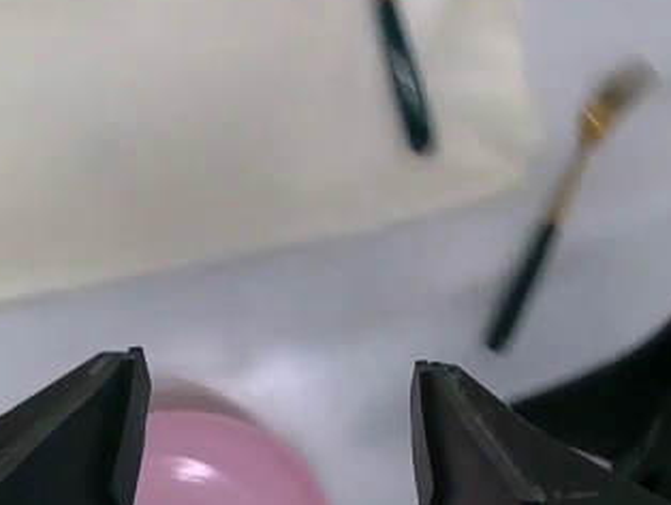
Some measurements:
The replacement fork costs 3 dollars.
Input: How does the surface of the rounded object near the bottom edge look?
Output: It looks smooth and glossy, with a bright spot of reflected light.
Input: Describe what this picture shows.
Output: A gripper's two dark jaws are over a white surface with a shiny pink rounded object, a fork with a dark handle, and a cream cloth-like sheet with another dark handle on it.
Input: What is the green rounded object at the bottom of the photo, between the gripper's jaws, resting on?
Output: It's pink, not green, and appears to rest on a white surface.
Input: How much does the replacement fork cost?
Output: 3 dollars
Input: How far away from the viewer does the gold fork at (548, 232) sit? Roughly is fine. Don't use digits.
Output: Fifty centimetres.
Input: Need the closer of point (5, 264) and point (509, 388) to the camera.
Output: Point (5, 264).
